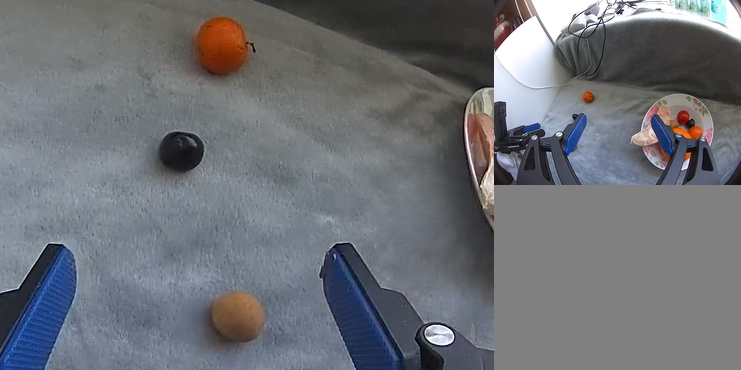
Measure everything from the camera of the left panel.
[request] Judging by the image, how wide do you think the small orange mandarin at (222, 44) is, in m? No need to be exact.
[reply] Looks like 0.03 m.
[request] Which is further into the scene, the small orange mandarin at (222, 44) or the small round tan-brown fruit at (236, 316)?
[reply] The small orange mandarin is further.
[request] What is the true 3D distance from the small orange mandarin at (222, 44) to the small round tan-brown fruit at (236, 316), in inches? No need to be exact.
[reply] Somewhere around 6 in.
